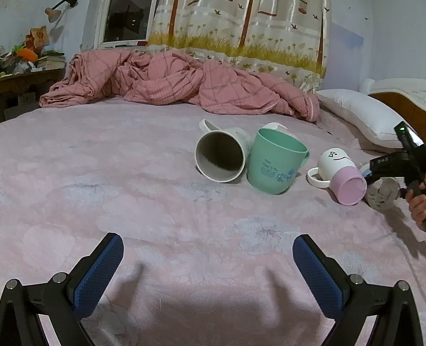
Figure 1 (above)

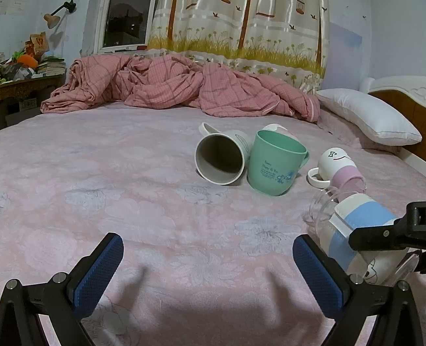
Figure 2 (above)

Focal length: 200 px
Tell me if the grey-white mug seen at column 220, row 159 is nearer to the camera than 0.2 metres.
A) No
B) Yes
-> A
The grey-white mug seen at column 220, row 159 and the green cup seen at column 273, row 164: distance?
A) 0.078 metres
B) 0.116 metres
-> B
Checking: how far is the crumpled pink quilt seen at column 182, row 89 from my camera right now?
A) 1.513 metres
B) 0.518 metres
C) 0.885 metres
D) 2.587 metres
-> C
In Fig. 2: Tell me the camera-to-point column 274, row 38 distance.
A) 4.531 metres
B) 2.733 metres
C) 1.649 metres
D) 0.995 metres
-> D
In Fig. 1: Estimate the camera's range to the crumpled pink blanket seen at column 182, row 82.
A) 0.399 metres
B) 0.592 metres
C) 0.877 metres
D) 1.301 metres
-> C
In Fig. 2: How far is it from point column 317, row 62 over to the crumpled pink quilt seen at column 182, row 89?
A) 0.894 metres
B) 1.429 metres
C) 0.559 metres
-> A
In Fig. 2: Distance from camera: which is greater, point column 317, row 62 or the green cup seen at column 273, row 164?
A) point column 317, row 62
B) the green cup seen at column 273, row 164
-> A
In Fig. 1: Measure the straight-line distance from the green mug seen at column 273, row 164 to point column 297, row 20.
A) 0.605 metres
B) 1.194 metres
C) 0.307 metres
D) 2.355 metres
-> B
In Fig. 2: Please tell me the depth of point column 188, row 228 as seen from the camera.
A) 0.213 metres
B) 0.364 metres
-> A
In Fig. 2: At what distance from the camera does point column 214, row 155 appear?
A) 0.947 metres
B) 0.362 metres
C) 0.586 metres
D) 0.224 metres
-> B
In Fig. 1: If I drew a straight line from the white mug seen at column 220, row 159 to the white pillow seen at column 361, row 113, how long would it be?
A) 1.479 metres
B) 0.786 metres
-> B
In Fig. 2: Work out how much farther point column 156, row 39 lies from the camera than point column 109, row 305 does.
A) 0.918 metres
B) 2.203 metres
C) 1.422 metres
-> A
